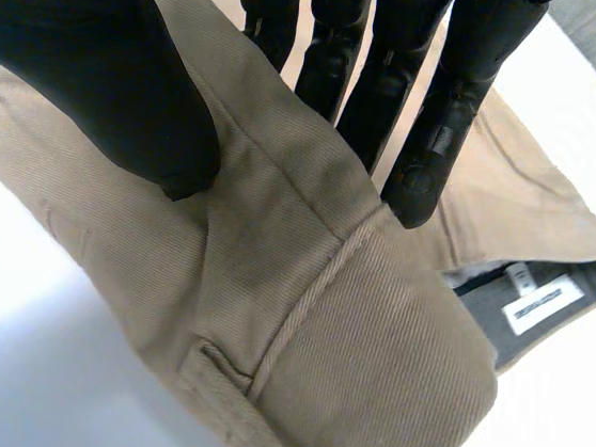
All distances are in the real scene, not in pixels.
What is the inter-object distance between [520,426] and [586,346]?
0.314ft

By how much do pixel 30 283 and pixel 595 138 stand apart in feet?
1.796

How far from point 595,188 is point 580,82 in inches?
9.10

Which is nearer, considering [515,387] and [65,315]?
[65,315]

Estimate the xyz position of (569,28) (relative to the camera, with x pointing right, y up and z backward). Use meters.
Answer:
(0.411, 0.296, -0.645)

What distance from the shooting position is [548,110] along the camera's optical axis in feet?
1.447

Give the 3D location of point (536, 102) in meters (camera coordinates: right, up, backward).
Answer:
(0.243, 0.123, -0.436)

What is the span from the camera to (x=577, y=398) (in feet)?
0.812

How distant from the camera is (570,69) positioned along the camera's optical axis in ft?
1.849

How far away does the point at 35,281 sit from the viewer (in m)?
0.145

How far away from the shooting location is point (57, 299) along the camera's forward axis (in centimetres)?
14.6

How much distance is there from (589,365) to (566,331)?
23 mm

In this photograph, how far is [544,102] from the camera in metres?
0.446

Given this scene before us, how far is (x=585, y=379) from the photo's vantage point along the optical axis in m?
0.259

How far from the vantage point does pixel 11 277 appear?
5.63 inches

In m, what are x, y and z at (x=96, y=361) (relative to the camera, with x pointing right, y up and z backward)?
(-0.070, -0.048, -0.144)

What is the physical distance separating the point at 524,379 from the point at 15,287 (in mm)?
248

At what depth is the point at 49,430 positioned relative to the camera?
0.129 meters
